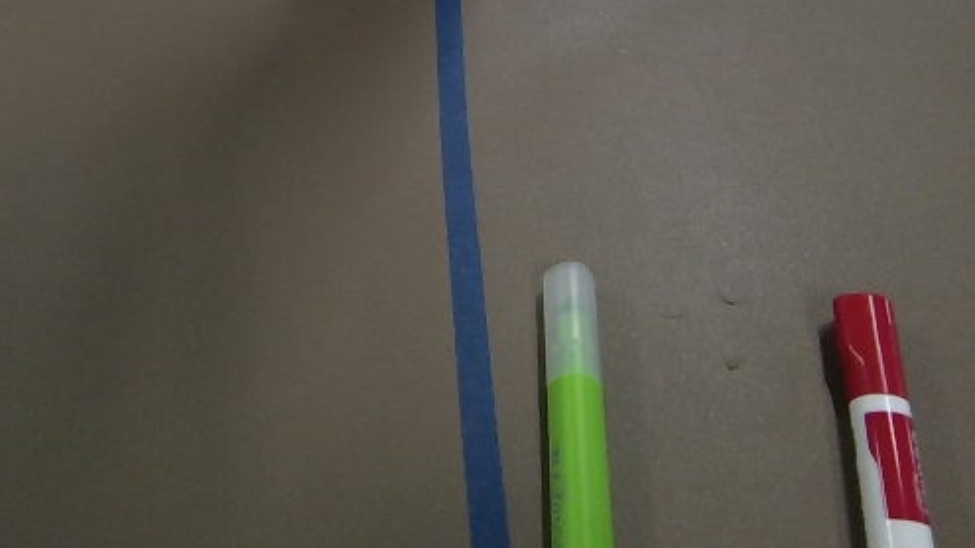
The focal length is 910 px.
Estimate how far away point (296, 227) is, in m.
0.302
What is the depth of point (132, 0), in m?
0.375
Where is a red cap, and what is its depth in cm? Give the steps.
Pixel: (867, 345)
Endpoints: (857, 294), (877, 392)
Span in pixels = sqrt((877 - 857)**2 + (392 - 294)**2) = 100 px
Real span ~ 2.9 cm
Depth = focal length * real span / span in pixels = 910 * 2.9 / 100 = 26.4 cm
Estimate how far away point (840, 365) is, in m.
0.263
